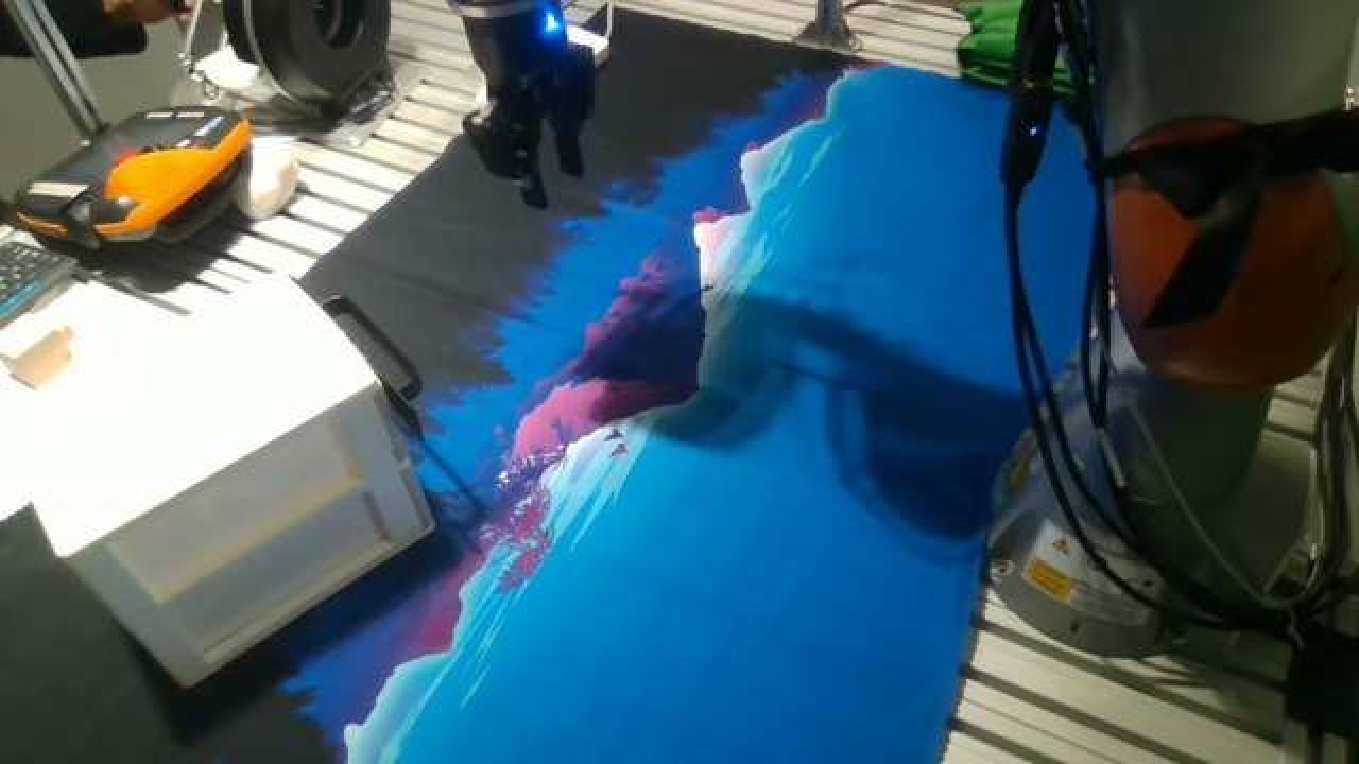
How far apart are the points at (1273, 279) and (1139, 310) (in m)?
0.066
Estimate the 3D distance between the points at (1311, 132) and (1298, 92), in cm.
1.9
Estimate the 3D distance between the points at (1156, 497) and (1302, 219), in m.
0.249
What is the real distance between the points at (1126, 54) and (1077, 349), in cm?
27.6
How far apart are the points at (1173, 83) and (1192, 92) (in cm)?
1.0
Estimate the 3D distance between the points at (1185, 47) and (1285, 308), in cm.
13.5
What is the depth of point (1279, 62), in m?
0.443
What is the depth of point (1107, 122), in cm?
51.5
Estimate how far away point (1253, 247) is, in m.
0.468
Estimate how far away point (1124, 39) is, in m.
0.486
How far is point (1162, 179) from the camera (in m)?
0.486
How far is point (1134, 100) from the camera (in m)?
0.489
